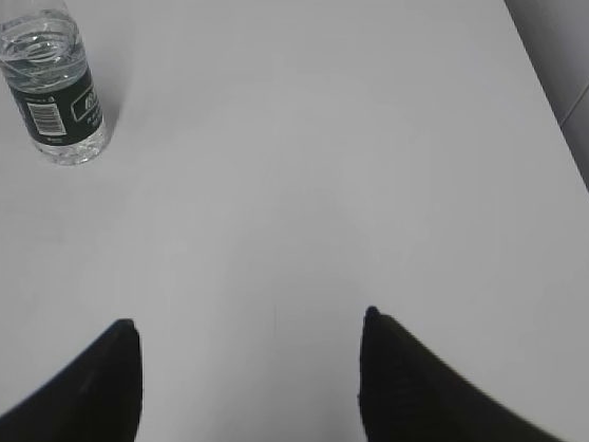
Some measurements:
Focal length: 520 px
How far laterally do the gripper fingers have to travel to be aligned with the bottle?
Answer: left by 0.136 m
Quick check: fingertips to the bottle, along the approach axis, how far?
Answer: 0.285 m
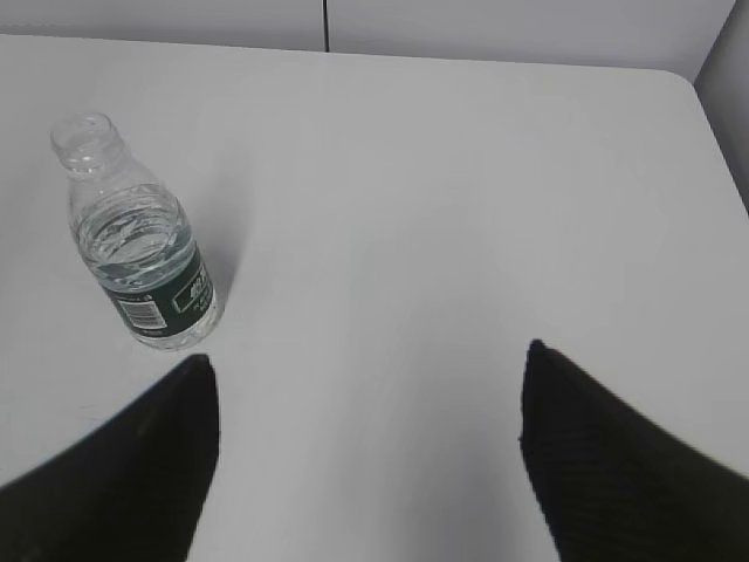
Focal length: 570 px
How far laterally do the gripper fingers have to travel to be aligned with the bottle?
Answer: left by 0.125 m
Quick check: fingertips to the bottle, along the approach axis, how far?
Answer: 0.192 m
